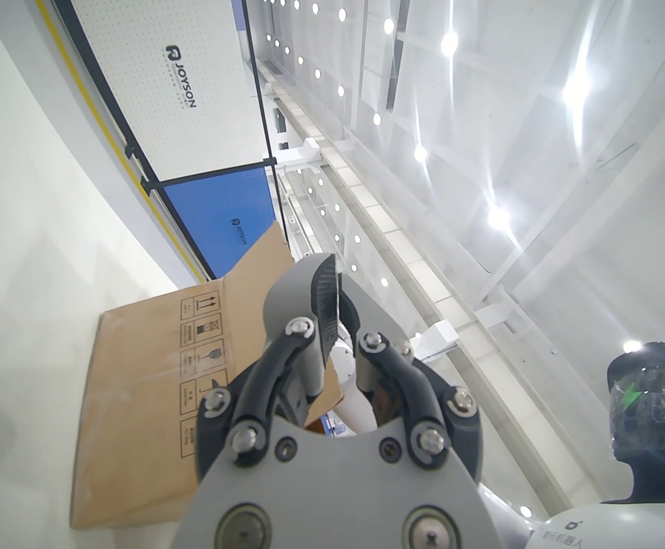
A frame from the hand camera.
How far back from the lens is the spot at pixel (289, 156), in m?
9.014 m
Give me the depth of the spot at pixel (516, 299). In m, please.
6.446 m
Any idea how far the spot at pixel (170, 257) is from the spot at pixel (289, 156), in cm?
793.7 cm
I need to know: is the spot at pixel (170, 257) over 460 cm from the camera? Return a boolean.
False
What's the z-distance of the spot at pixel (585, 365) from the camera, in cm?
515.0 cm
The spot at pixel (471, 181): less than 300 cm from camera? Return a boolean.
False
